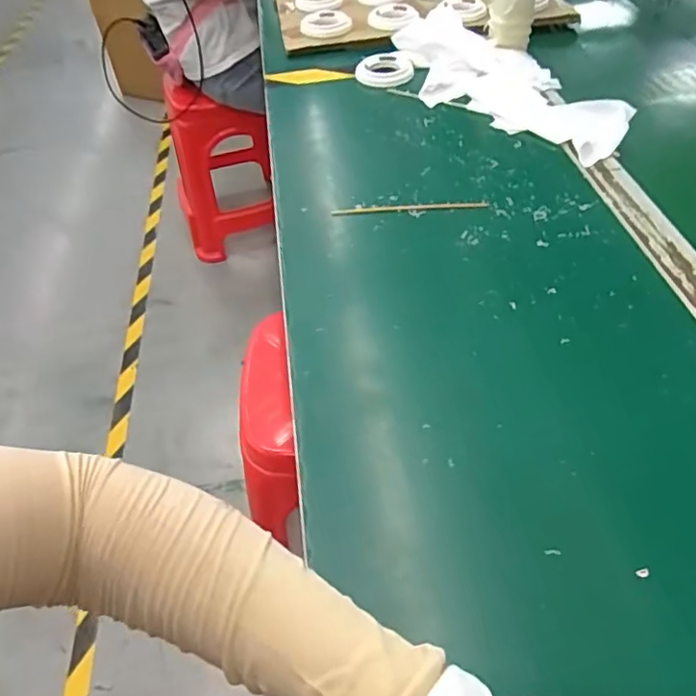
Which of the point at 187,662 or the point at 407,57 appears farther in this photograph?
the point at 187,662

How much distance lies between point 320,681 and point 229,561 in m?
0.068

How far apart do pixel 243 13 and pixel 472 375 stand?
1.242 meters

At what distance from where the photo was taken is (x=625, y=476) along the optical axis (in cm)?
34.5

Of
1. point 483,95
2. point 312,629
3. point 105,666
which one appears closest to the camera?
point 312,629

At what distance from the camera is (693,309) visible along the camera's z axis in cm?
43.9

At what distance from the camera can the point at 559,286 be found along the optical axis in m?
0.463

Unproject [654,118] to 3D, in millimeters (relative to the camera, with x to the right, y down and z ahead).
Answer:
(517, -387, 962)

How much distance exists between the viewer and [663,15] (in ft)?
4.222

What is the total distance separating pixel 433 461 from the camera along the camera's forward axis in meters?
0.362

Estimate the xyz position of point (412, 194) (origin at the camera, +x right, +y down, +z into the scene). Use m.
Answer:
(0.064, -0.150, 0.570)

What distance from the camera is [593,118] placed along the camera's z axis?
60.9cm

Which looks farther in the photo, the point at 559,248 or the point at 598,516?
the point at 559,248

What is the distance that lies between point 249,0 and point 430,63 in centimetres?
77.8

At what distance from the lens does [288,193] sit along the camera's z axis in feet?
1.893

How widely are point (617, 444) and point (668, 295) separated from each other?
0.158 m

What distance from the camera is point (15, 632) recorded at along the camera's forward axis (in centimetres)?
105.7

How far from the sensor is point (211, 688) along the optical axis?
1.019 meters

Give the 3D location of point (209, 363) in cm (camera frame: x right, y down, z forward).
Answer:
(-37.5, 4.2, 161.4)

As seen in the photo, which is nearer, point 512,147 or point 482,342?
point 482,342

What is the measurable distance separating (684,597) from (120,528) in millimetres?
286

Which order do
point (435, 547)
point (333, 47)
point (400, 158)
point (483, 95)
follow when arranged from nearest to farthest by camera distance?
point (435, 547), point (400, 158), point (483, 95), point (333, 47)

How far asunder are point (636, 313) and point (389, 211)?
9.37 inches
